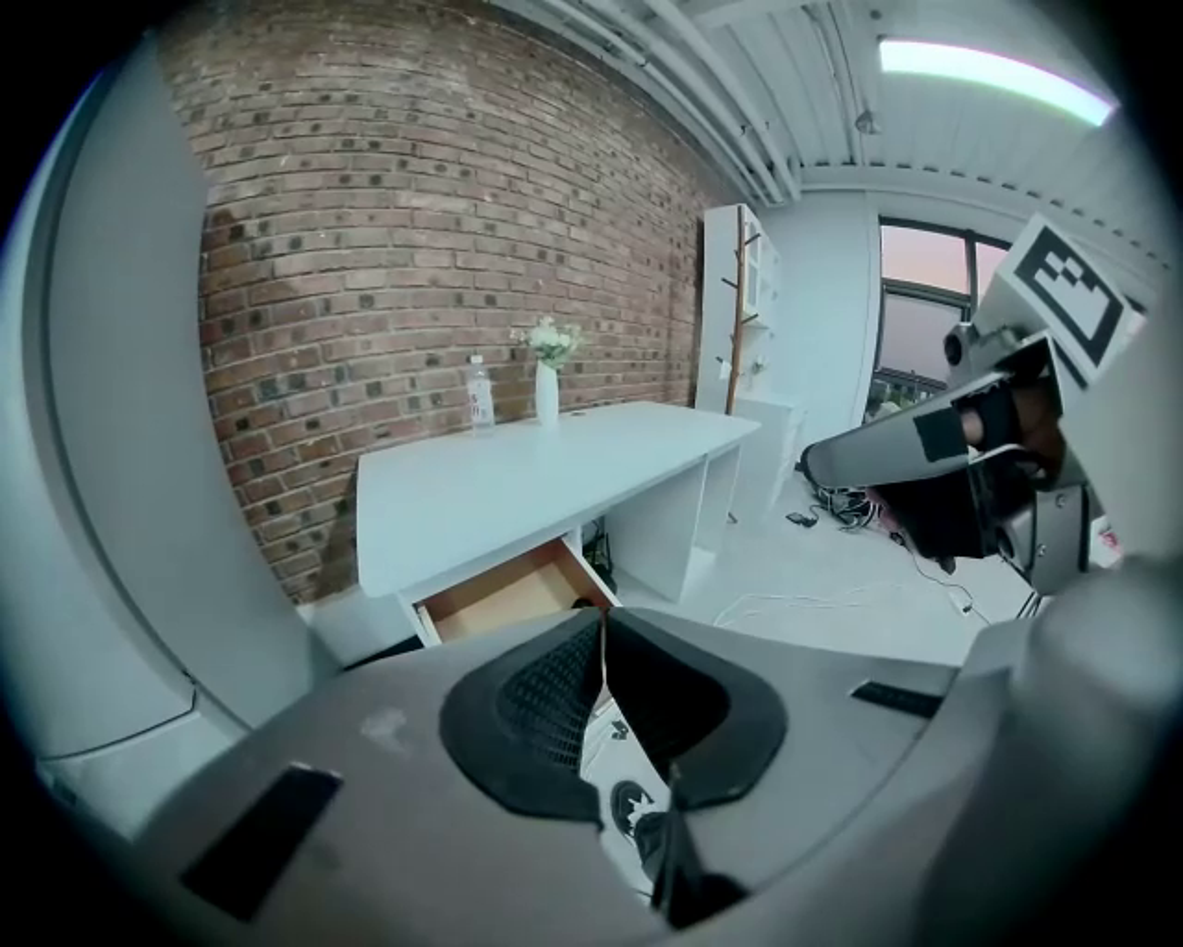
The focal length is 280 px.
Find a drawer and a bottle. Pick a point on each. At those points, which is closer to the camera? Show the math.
Drawer: pixel (540, 583), depth ~ 54.6 cm
Bottle: pixel (474, 376), depth ~ 67.4 cm
Comparison: 54.6 < 67.4
Closer to the camera: drawer
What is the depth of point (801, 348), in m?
2.018
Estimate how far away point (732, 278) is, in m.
1.309
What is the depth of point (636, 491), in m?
0.519
